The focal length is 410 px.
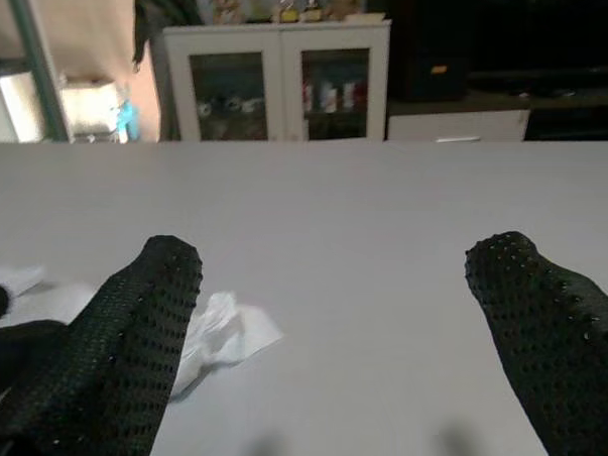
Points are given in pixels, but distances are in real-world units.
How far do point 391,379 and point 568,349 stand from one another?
14.5 cm

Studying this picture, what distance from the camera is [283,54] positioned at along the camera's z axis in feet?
3.717

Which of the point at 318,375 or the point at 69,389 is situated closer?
the point at 69,389

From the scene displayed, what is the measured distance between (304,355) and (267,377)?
0.024m

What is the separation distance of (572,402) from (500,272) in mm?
29

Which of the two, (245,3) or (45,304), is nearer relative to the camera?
(45,304)

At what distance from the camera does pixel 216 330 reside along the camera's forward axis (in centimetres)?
21.6

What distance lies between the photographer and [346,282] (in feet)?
0.918

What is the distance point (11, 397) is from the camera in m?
0.055

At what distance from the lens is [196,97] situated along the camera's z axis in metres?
1.191

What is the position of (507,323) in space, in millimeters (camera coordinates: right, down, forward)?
(44, 20, 87)

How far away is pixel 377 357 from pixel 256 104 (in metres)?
1.108

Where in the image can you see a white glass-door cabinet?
(278, 78)

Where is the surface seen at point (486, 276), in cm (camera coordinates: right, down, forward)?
(4.2, 1.1, 9.4)

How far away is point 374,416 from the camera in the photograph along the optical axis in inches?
7.29

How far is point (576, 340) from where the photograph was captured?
6.7 cm

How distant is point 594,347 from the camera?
6.3 cm

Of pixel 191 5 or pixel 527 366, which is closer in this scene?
pixel 527 366
